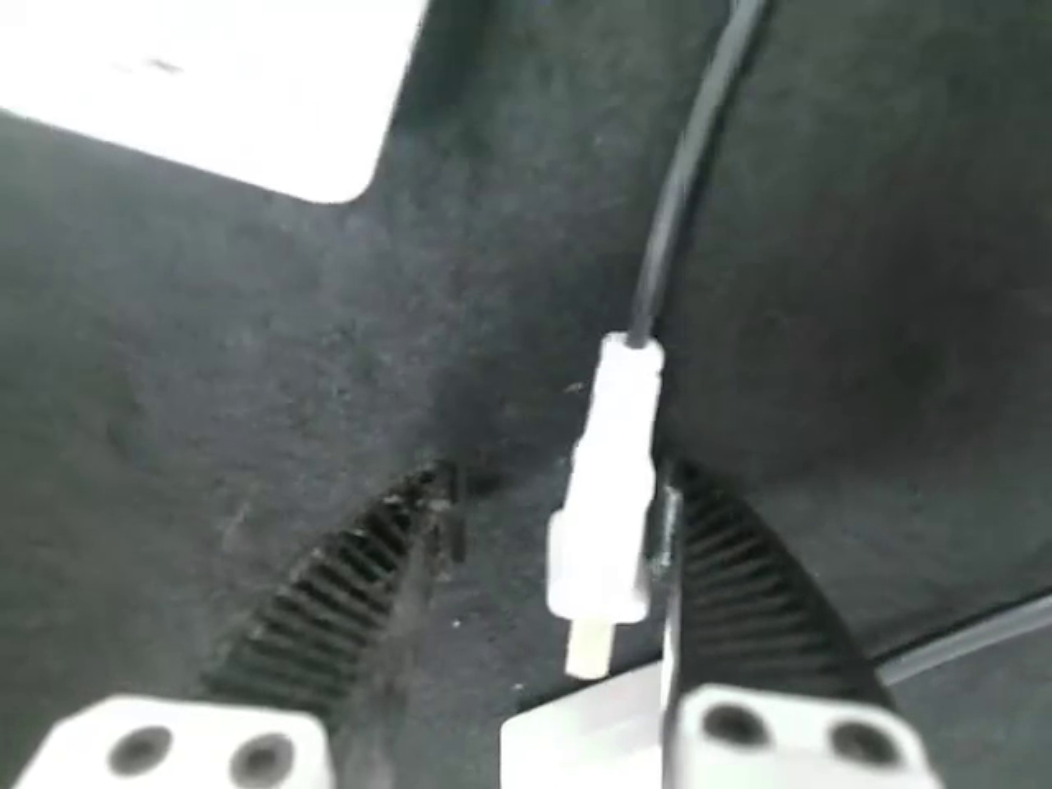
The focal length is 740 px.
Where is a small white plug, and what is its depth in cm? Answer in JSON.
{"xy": [597, 567], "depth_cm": 10.5}
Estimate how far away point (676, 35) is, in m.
0.086
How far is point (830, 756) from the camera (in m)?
0.072
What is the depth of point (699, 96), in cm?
8.9
